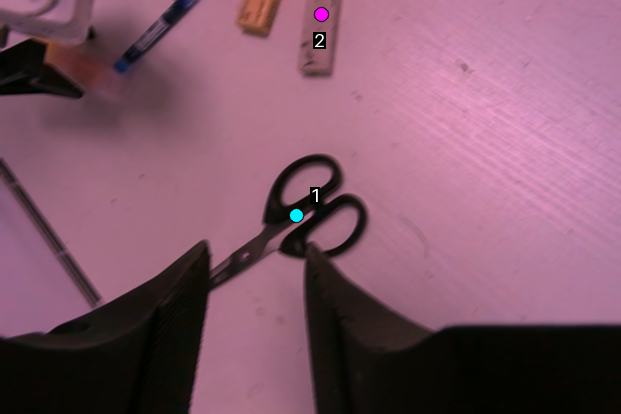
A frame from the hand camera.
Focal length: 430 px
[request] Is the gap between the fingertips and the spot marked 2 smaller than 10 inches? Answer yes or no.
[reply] Yes
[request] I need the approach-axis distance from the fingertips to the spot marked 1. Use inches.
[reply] Approx. 3.3 inches
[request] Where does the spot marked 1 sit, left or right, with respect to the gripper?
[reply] Right
